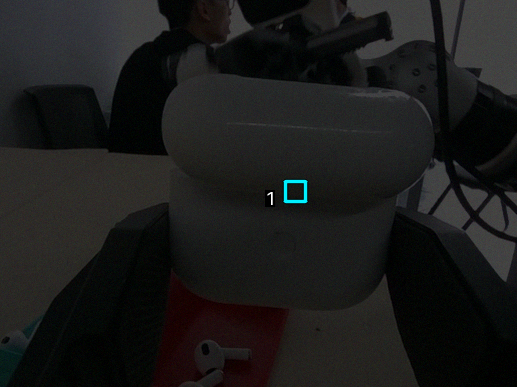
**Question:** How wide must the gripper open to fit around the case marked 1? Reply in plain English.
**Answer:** 50 mm

